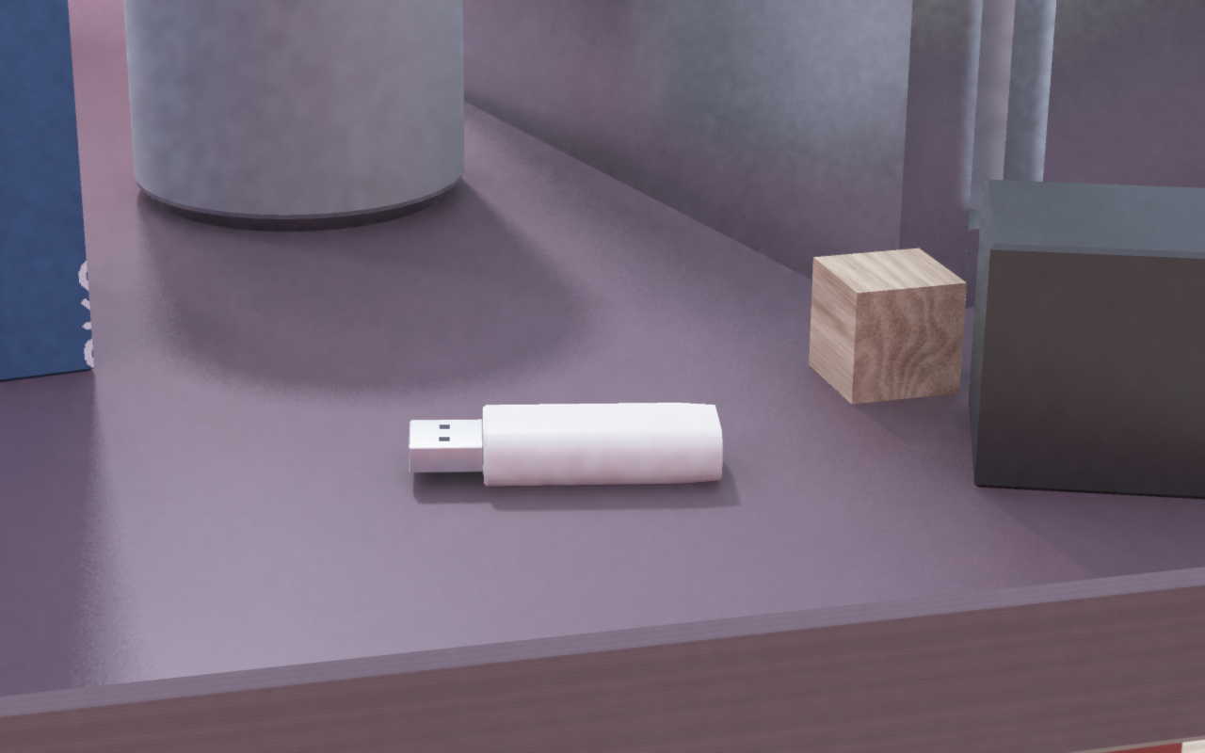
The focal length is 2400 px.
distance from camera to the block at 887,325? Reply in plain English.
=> The estimated depth of the block at 887,325 from the camera is 42.1 centimetres.
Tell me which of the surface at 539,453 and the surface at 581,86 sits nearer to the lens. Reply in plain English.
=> Between the surface at 581,86 and the surface at 539,453, the nearer to the camera turns out to be the surface at 539,453.
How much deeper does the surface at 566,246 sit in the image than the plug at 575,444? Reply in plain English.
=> The extra depth of the surface at 566,246 over the plug at 575,444 is 12.4 centimetres.
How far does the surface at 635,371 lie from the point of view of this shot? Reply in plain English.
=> The camera sees the surface at 635,371 at a depth of 43.9 centimetres.
